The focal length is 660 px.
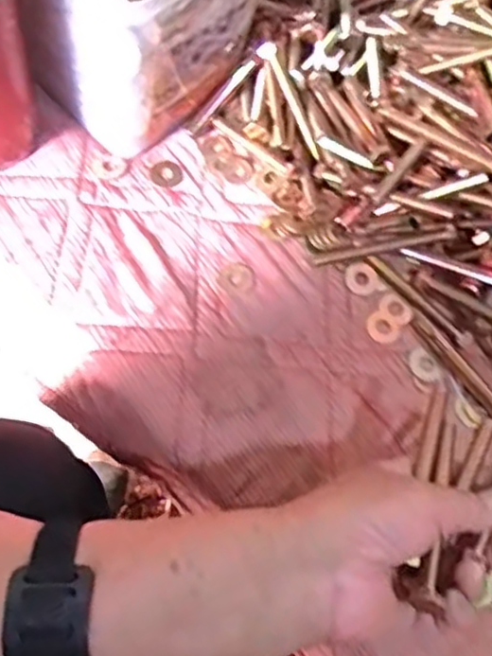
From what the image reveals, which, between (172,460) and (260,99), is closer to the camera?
(172,460)

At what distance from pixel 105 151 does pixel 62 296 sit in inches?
4.78

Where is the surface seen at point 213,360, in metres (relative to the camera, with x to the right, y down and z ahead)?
(-0.022, 0.021, 0.452)

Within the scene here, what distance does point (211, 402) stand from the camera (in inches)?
17.37

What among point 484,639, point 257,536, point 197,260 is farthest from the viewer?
point 197,260

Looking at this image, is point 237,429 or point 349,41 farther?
point 349,41

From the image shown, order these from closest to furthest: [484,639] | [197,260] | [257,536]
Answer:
1. [257,536]
2. [484,639]
3. [197,260]

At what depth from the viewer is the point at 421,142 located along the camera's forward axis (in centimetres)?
47.3

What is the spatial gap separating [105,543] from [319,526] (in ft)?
0.322

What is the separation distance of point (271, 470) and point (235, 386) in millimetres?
57

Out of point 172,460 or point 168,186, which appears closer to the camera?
point 172,460

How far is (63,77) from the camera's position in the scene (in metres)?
0.448

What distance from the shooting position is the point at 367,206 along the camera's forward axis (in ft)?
1.602

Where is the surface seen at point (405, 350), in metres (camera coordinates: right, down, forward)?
(0.111, 0.015, 0.478)

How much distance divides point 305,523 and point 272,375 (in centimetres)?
14.8

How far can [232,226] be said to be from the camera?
488 mm

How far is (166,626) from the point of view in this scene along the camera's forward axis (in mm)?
297

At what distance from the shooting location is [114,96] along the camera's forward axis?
0.440 metres

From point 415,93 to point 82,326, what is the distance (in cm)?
29.4

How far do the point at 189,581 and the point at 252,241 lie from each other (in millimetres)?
256

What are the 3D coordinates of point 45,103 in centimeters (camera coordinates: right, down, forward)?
(-15.5, -17.3, 48.8)

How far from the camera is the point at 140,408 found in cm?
43.6

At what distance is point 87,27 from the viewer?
38.8cm
